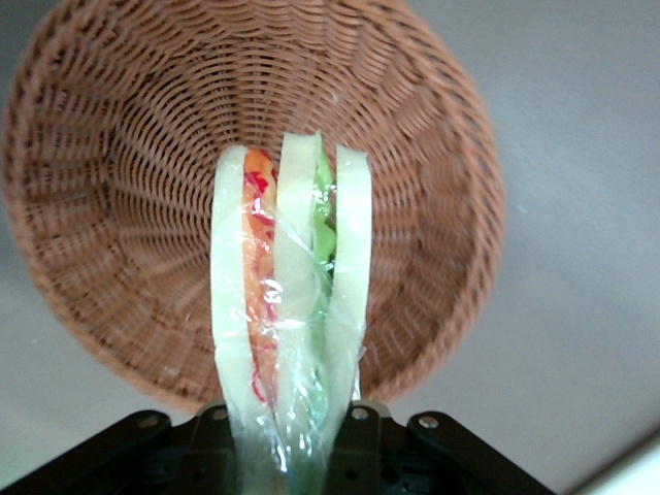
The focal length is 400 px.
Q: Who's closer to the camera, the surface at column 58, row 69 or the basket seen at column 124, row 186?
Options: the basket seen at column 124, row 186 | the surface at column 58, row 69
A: the surface at column 58, row 69
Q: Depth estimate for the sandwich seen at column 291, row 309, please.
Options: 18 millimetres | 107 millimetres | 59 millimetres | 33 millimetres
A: 107 millimetres
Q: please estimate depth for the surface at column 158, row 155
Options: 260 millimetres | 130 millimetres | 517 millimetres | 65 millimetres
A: 260 millimetres
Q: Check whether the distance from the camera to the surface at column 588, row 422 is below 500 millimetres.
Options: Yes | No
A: Yes
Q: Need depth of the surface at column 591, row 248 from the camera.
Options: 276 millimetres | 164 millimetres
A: 276 millimetres
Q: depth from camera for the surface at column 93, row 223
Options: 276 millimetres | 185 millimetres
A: 276 millimetres
